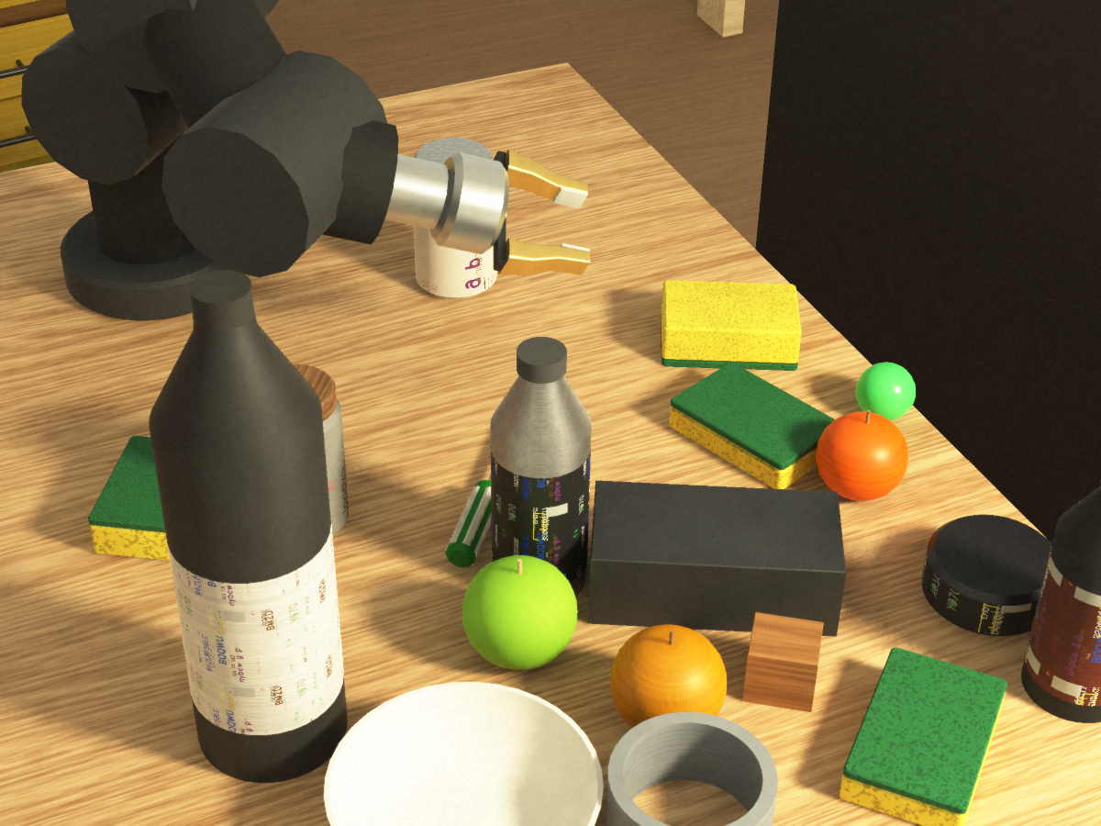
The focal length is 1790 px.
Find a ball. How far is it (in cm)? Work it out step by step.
Position in the image: (885, 390)
Endpoints: (859, 380), (914, 400)
Span in pixels = sqrt((914 - 859)^2 + (400 - 380)^2) = 59 px
True span ≈ 4.2 cm
Distance = focal length * true span / span in pixels = 1790 * 4.2 / 59 = 127.4 cm
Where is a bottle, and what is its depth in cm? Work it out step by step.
Position in the image: (250, 542)
Endpoints: (166, 535), (330, 517)
Span in pixels = sqrt((330 - 166)^2 + (535 - 517)^2) = 165 px
True span ≈ 8.5 cm
Distance = focal length * true span / span in pixels = 1790 * 8.5 / 165 = 92.2 cm
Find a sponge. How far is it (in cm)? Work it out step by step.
Position in the image: (729, 325)
Endpoints: (660, 323), (800, 327)
Span in pixels = sqrt((800 - 660)^2 + (327 - 323)^2) = 140 px
True span ≈ 10.4 cm
Distance = focal length * true span / span in pixels = 1790 * 10.4 / 140 = 133.0 cm
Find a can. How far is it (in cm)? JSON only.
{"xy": [985, 574], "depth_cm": 112.5}
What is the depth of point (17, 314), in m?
1.403
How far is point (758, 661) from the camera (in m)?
1.060
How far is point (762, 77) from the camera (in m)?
3.376
